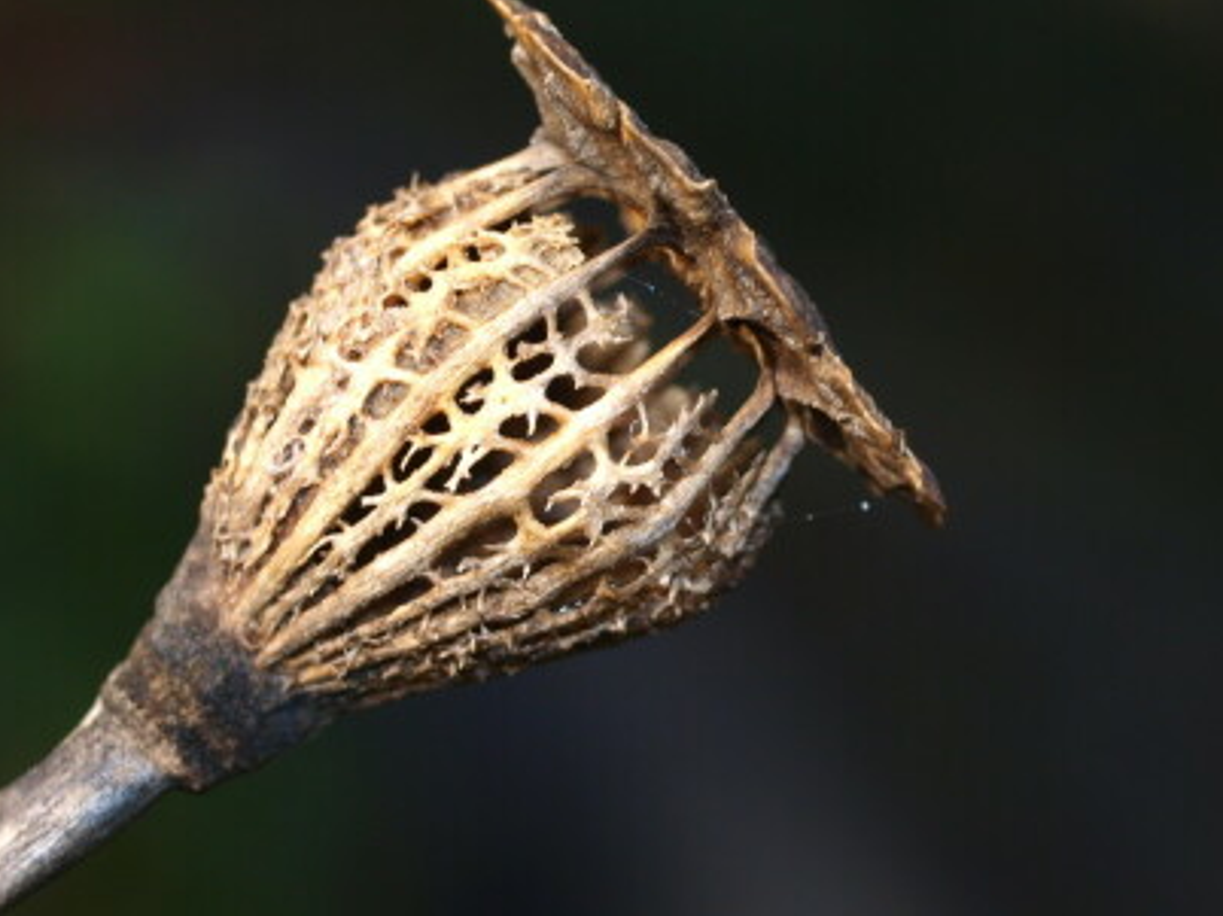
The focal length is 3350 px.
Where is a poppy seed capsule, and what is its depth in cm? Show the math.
Pixel: (494, 442)
Edges: (135, 722), (749, 229)
Span in pixels = sqrt((749 - 135)**2 + (722 - 229)**2) = 787 px
Real span ~ 2.7 cm
Distance from the camera = focal length * real span / span in pixels = 3350 * 2.7 / 787 = 11.5 cm
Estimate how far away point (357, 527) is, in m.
0.114
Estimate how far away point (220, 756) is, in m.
0.117
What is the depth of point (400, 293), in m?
0.116
